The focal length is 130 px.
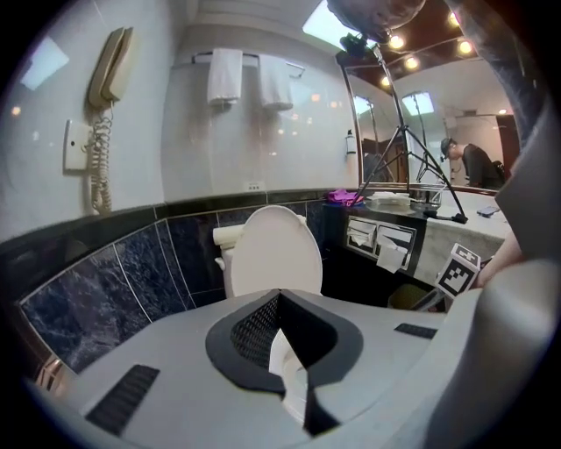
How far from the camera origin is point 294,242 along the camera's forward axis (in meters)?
0.490

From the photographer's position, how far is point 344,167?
2.552 ft

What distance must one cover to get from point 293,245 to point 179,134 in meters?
0.669

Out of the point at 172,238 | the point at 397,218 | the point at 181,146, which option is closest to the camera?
the point at 397,218

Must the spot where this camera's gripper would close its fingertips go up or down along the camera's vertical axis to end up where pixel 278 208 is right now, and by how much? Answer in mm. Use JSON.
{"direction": "up", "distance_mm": 106}

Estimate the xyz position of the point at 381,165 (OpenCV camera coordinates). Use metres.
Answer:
(0.534, -0.295, 0.542)

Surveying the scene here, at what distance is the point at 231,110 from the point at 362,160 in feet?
2.916

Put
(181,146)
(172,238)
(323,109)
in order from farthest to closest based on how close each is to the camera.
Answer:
(323,109) > (172,238) > (181,146)

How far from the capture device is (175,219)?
19.56 inches

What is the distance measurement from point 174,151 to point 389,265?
1008 mm

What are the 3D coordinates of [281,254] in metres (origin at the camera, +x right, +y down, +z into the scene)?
(0.017, 0.115, 0.472)

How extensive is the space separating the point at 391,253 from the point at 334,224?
33.8 cm

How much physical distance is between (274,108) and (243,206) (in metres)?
0.481

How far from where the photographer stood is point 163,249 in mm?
415

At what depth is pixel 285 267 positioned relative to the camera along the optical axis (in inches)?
18.64

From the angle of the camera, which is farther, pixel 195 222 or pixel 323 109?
pixel 323 109

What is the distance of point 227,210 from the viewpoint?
575mm

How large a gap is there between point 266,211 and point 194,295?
0.603m

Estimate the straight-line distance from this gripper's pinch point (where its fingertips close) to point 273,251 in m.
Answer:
0.356

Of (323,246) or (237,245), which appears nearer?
(237,245)

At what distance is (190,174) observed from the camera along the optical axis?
0.488 metres

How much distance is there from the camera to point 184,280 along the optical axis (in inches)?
21.74

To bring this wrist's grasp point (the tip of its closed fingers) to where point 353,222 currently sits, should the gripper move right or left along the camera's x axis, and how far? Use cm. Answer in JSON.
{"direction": "right", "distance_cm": 36.1}

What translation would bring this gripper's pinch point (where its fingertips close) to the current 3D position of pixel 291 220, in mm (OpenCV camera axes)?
(45, -63, 375)

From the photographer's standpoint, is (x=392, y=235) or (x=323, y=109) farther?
(x=323, y=109)

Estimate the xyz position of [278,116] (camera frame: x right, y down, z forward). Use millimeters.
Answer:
(6, -543, 566)

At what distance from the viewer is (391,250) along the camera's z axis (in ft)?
1.382
